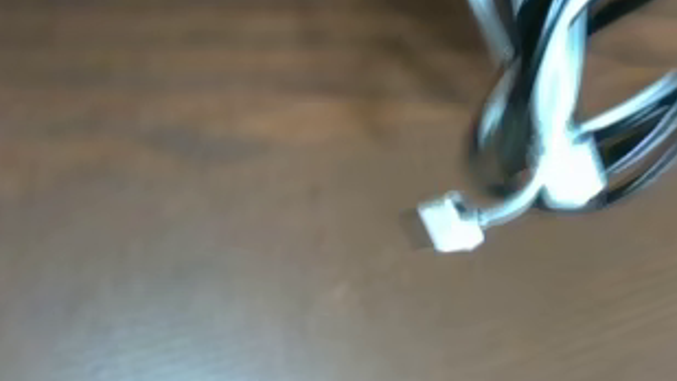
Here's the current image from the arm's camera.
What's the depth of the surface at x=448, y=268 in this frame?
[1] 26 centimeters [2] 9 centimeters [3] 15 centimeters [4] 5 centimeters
1
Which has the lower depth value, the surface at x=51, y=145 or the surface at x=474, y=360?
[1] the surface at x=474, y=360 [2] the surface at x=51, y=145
2
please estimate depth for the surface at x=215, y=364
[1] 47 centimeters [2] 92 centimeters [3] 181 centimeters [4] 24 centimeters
4
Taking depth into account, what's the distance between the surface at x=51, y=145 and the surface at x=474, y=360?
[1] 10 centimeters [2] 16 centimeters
2
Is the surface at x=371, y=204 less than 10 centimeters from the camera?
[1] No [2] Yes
1
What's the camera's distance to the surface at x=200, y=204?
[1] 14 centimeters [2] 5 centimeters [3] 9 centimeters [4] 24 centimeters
4
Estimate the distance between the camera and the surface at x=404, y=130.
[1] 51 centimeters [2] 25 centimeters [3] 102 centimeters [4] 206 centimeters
2
